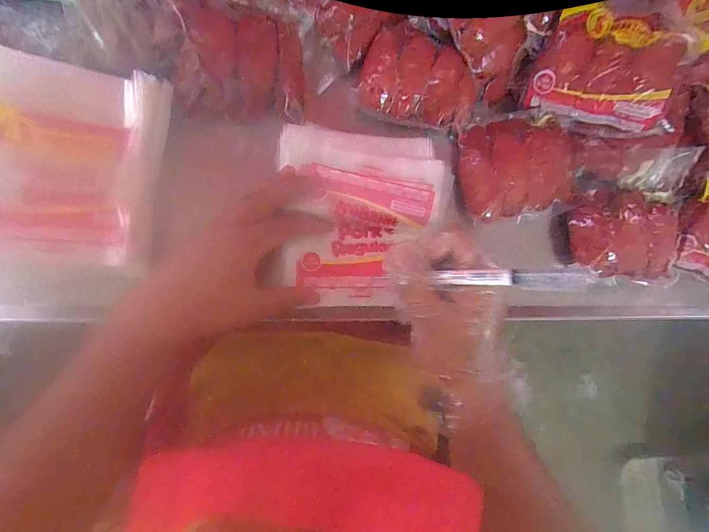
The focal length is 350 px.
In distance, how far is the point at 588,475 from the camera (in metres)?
1.190

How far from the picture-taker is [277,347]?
16.33 inches

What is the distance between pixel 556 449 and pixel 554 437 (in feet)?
0.121

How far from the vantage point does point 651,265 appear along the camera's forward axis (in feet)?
1.234

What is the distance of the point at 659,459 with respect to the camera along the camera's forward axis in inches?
45.02

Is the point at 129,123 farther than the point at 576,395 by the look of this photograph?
No

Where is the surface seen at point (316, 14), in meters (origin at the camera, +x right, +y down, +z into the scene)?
(-0.041, -0.266, 0.371)

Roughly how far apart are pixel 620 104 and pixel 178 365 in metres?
0.519

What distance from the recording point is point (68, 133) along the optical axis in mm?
316

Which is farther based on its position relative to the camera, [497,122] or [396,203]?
[497,122]

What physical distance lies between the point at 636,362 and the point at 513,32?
132.0cm

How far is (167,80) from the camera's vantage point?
341 mm

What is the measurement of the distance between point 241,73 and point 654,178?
1.483 ft

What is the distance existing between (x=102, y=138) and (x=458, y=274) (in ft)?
1.124

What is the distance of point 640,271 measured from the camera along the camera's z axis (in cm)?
37.7

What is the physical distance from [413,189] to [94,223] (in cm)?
30.2

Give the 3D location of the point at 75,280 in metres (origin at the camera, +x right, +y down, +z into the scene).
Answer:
(-0.260, 0.013, 0.326)

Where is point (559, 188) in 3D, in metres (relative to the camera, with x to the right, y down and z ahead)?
(0.228, -0.086, 0.389)

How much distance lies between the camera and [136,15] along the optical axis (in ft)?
1.070

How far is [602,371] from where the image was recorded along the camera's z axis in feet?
3.919
